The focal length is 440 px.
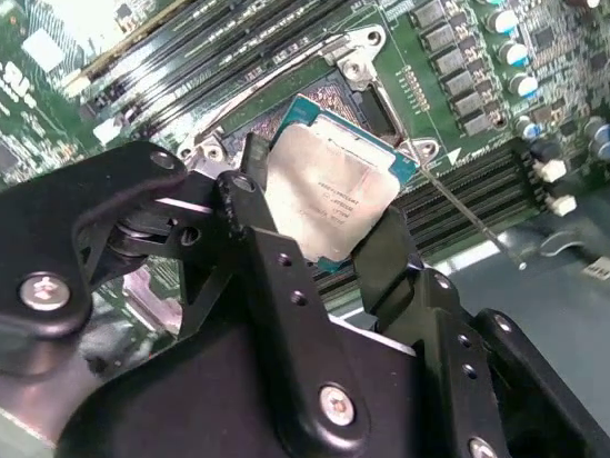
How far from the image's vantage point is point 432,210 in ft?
0.711

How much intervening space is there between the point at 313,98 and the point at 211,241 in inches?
3.88

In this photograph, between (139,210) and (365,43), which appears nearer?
(139,210)

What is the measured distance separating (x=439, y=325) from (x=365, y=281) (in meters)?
0.048

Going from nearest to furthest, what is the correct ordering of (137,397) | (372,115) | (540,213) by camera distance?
(137,397), (372,115), (540,213)

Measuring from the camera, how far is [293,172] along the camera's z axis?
0.139 metres

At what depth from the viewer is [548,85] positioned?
188mm

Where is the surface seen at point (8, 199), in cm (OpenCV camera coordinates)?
(-4.9, -0.5, 7.0)

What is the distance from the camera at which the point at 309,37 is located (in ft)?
0.565

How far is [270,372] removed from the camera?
0.068m

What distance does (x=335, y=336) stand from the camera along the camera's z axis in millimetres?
76

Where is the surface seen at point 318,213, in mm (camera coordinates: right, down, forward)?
(4, -5, 148)

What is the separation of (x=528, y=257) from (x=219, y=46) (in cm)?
17.0

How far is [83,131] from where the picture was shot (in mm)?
191

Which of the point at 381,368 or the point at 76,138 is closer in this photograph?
the point at 381,368

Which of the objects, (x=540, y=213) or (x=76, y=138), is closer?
(x=76, y=138)

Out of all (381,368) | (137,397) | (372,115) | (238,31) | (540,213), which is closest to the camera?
(137,397)

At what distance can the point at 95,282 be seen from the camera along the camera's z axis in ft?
0.299

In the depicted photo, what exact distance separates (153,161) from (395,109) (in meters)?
0.120

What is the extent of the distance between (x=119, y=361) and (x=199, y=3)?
0.737 ft

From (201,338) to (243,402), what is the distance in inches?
0.52

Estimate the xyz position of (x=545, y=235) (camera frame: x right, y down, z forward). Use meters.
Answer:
(0.116, 0.003, 0.216)

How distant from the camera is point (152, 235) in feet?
0.339
